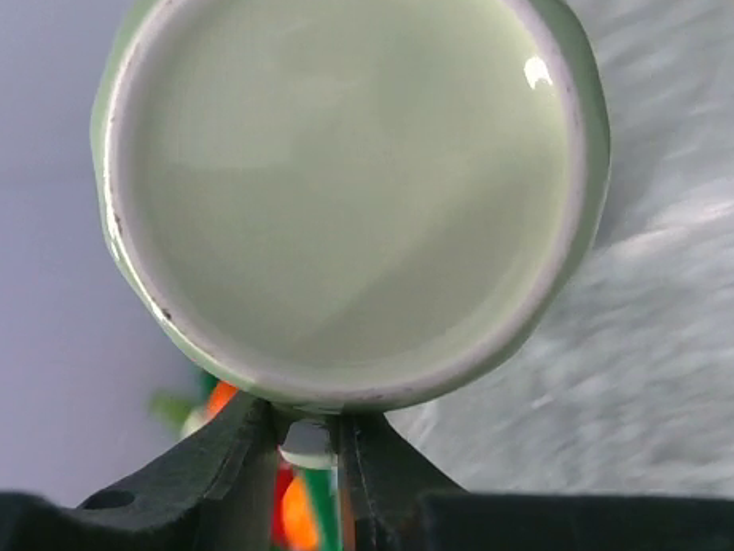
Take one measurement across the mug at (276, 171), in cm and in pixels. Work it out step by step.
Physical span ≈ 7.9 cm
Edges: (96, 171), (607, 171)
Span in pixels = 607 - 96 = 511 px
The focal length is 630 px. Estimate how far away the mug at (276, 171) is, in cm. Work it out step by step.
Distance from the camera = focal length · physical span / span in pixels = 630 · 7.9 / 511 = 9.7 cm
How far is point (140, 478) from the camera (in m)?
0.083
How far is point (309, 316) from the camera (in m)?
0.102
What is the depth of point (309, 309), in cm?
10.1
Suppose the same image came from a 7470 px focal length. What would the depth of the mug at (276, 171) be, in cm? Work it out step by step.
Distance from the camera = focal length · physical span / span in pixels = 7470 · 7.9 / 511 = 115.5 cm
